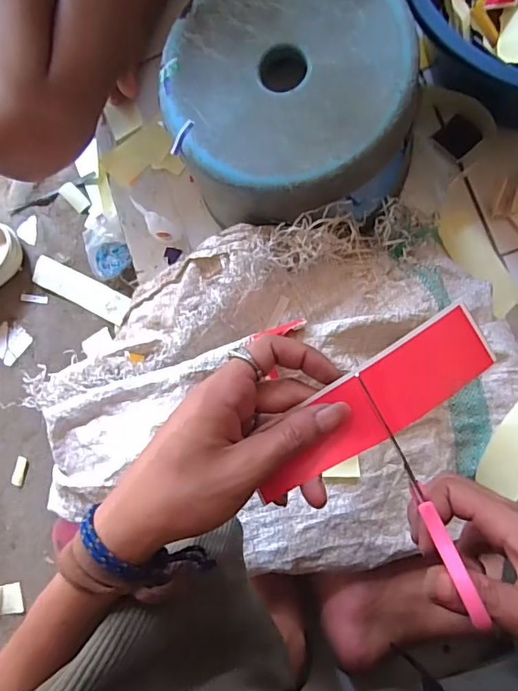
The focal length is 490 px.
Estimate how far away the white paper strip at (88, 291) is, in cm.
75.1
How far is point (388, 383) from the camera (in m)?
0.28
